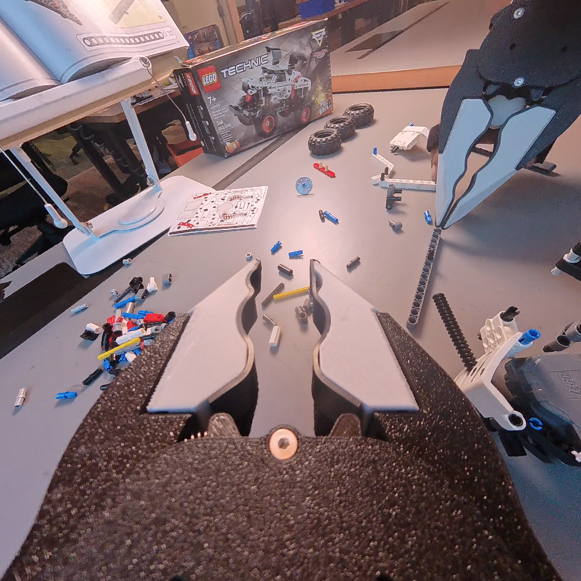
what is distance of the spot at pixel [577, 238] to the camera
0.215 m
How far into the scene is the spot at pixel [356, 349], counting from the camera?
0.080 m
Find the distance between the spot at pixel [565, 475] and the camera.
0.126 m
Can you tell how much farther the camera is from the spot at pixel [289, 98] than from the spot at pixel [282, 313]?
0.252 m
Need depth of the spot at pixel [246, 107] from the camera.
0.452 m
